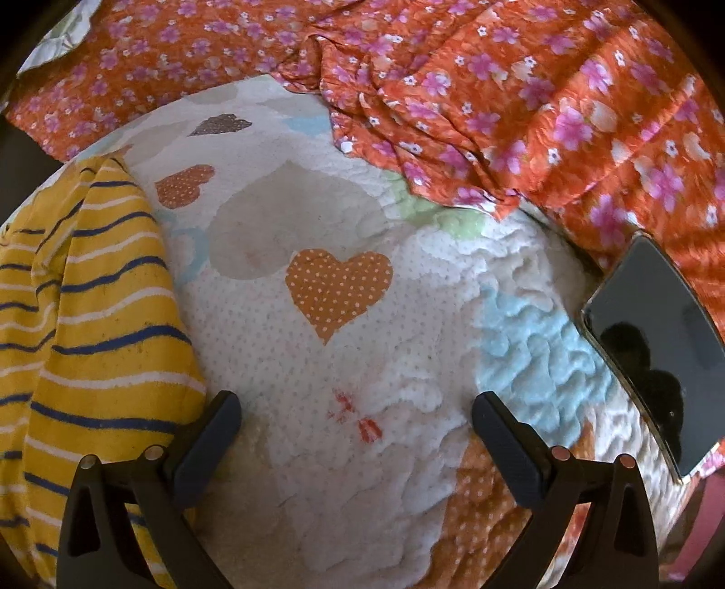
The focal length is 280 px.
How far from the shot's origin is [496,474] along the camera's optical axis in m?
0.088

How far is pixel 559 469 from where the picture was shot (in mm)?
53

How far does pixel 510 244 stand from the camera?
15.8 centimetres

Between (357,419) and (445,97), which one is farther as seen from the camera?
(445,97)

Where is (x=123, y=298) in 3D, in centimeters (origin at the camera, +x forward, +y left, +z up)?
(10.7, 12.1, 0.7)

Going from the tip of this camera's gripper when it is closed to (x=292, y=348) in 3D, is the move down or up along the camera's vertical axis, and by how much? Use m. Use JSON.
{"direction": "up", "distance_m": 0.020}

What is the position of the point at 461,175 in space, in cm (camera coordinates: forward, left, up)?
(18.2, -7.8, 10.2)

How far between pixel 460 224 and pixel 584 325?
0.097 m

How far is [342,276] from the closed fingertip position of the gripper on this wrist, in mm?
56

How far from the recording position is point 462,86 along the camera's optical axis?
16.6 cm

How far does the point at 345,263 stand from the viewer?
0.147 metres

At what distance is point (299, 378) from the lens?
0.368ft

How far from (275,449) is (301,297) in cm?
7.2

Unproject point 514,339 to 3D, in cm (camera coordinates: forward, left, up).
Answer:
(12.2, -7.8, -1.4)

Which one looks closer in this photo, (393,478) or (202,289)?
(393,478)

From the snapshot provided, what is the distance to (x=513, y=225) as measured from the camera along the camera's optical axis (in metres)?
0.167

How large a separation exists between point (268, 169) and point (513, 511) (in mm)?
263

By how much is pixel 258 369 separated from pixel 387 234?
0.343 ft

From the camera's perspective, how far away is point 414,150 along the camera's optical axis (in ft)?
0.644

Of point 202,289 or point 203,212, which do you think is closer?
point 202,289

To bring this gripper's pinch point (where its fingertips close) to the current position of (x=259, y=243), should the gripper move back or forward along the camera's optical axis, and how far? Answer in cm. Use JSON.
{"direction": "forward", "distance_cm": 2.5}

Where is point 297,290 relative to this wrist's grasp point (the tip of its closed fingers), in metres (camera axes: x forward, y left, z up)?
(0.008, 0.031, 0.047)

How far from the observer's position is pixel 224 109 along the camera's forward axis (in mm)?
258

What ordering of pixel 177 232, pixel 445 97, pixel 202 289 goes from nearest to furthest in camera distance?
pixel 202 289
pixel 177 232
pixel 445 97

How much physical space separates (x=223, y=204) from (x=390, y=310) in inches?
5.56

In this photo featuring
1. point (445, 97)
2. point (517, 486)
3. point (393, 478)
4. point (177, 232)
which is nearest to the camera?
point (517, 486)

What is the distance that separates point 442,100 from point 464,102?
21mm
